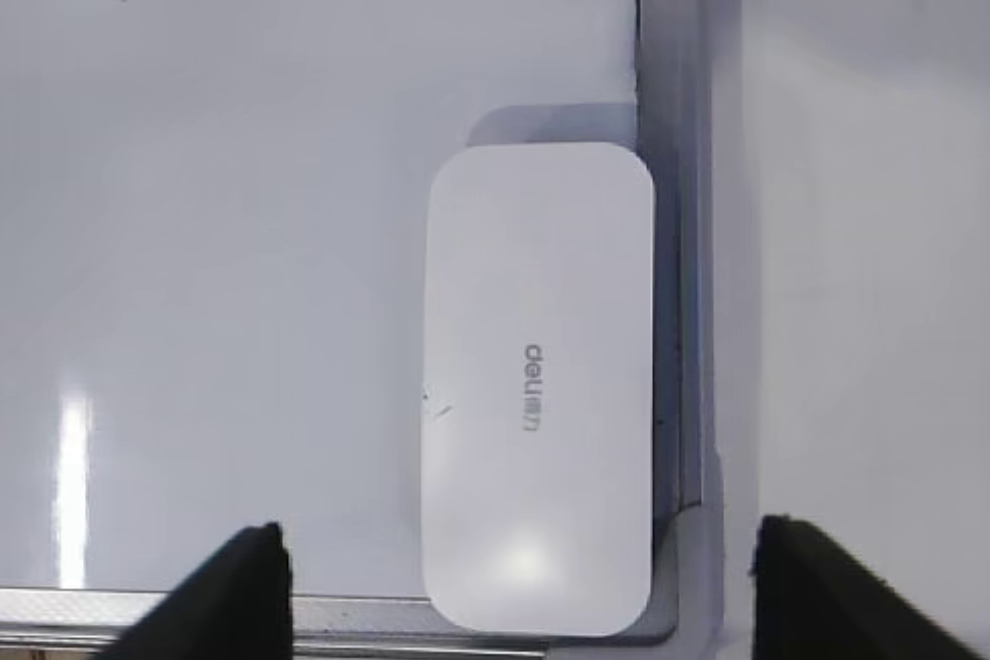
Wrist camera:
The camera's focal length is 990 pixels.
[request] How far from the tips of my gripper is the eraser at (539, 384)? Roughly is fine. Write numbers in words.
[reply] fourteen centimetres
